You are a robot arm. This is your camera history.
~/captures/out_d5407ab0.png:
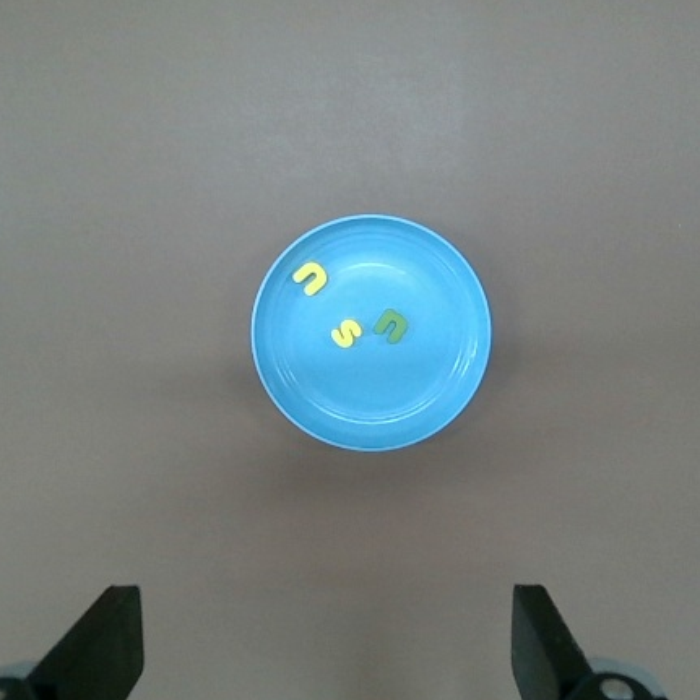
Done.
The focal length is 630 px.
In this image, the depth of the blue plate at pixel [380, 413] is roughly 54.7cm.
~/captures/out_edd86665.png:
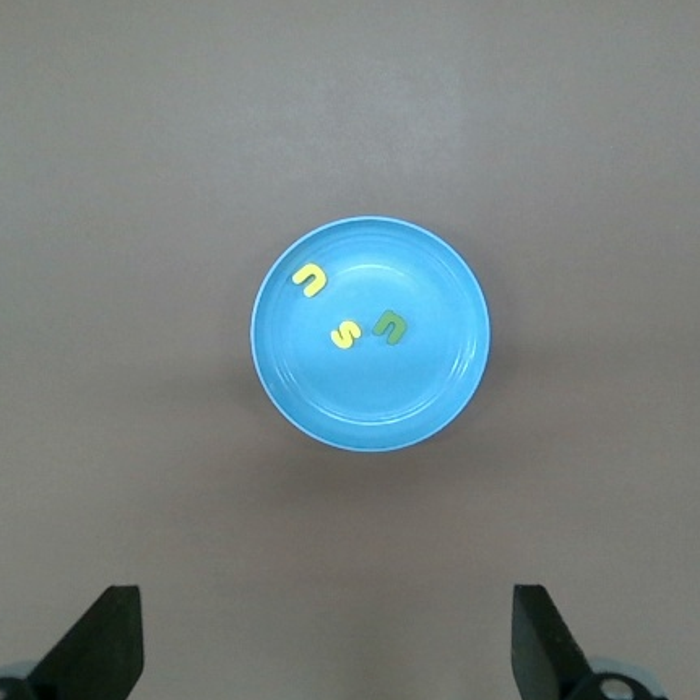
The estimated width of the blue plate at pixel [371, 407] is 19.7cm.
